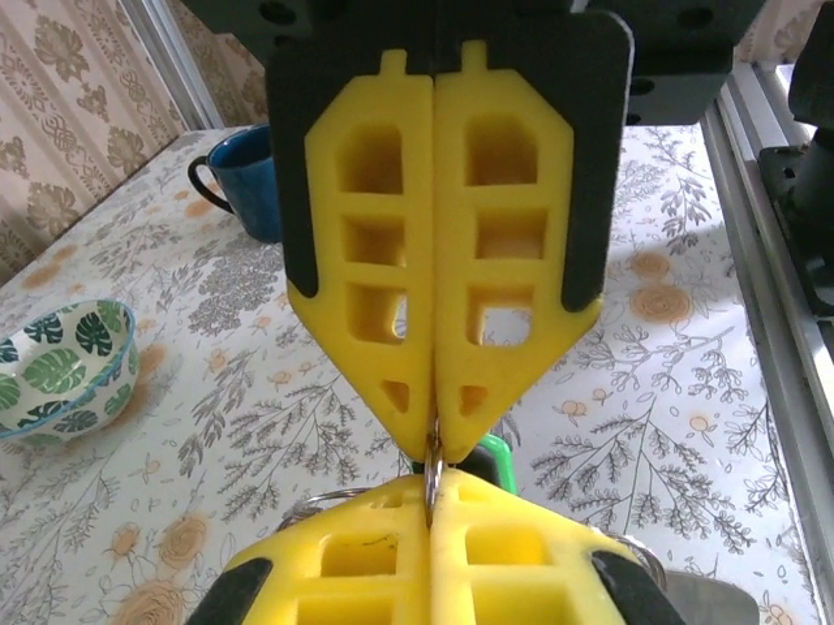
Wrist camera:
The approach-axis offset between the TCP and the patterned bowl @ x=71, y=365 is 27 cm.
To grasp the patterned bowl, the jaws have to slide left.
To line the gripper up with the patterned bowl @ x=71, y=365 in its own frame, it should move 28 cm to the left and 14 cm down.
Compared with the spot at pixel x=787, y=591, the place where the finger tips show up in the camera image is higher.
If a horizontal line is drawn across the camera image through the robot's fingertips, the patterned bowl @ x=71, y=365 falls above it.
